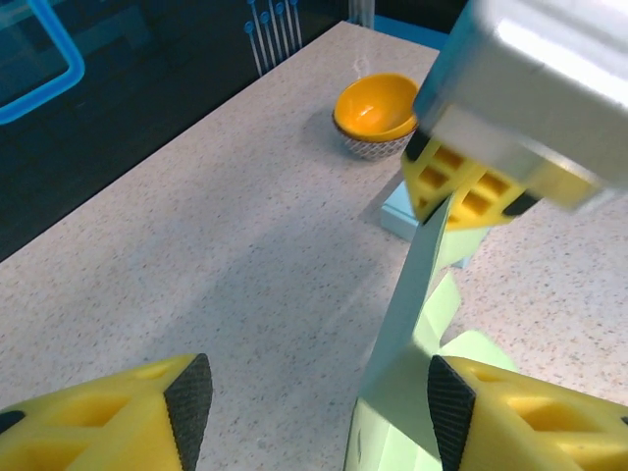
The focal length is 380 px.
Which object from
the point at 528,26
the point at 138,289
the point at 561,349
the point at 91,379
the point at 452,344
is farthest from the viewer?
the point at 138,289

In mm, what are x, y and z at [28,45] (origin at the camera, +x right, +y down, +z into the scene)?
(-316, -210, 420)

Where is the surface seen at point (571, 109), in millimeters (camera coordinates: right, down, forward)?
(40, -19, 59)

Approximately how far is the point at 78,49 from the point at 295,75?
1.121 ft

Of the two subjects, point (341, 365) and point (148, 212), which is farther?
point (148, 212)

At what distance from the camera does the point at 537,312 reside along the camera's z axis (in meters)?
0.385

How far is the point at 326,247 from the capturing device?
45.9cm

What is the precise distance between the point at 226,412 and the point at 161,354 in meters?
0.097

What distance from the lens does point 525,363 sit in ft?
1.176

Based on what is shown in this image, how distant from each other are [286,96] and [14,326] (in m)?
0.499

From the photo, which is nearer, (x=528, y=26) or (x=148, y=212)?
(x=528, y=26)

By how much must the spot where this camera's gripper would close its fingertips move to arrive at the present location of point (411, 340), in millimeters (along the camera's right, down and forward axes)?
(26, -5, 13)

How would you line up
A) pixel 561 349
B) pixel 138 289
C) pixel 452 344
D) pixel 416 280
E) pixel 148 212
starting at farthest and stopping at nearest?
pixel 148 212, pixel 138 289, pixel 561 349, pixel 452 344, pixel 416 280

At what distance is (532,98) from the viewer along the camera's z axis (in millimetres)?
61

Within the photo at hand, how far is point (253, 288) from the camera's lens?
0.437 metres

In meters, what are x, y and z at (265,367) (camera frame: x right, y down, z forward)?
(-0.049, 0.133, 0.383)

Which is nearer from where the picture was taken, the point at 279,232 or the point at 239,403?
the point at 239,403

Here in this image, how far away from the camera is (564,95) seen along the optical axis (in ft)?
0.190

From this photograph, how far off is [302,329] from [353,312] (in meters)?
0.057

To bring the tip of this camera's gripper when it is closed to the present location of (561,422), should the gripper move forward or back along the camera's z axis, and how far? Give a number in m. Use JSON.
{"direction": "back", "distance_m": 0.027}

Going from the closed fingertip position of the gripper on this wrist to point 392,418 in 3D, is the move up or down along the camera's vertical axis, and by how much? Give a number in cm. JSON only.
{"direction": "down", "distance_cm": 2.2}

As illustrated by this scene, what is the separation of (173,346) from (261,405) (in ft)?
0.385

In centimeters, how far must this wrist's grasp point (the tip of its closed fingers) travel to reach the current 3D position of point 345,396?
29.3

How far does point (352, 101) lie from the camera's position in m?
0.517

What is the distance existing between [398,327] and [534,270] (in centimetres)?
35.8

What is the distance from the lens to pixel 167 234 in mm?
497

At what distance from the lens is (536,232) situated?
0.440 metres
